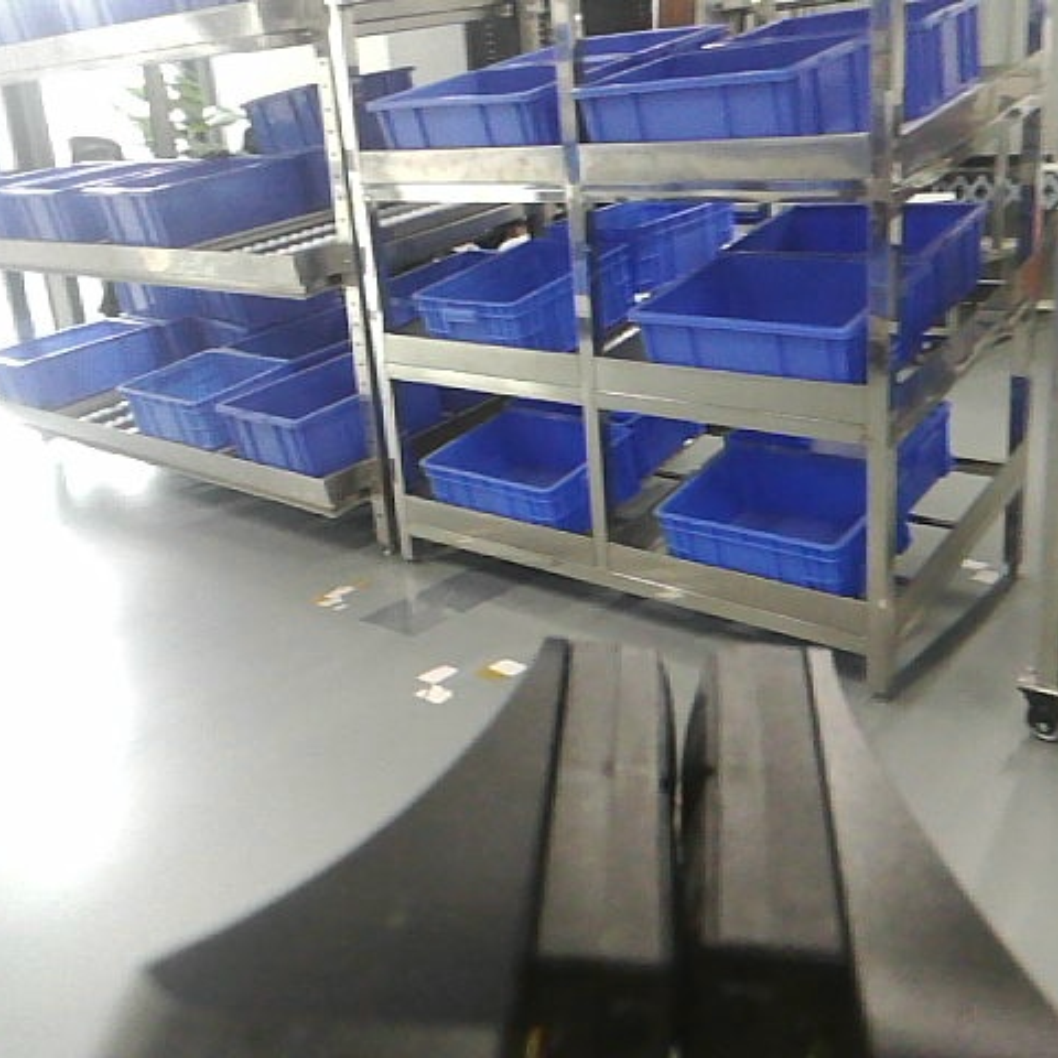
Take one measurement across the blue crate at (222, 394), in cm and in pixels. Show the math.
Physical size ≈ 43.5 cm
Opposite edges: (139, 428), (287, 369)
Size in pixels = √((287 − 139)² + (428 − 369)²) = 159 px
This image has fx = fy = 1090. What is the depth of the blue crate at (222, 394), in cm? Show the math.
Distance from the camera = focal length × physical size ÷ size in pixels = 1090 × 43.5 ÷ 159 = 298.2 cm
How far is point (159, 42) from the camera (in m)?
2.50
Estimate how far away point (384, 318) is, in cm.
246.4
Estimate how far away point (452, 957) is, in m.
0.06
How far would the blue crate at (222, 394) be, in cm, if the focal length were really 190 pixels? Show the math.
Distance from the camera = focal length × physical size ÷ size in pixels = 190 × 43.5 ÷ 159 = 52.0 cm
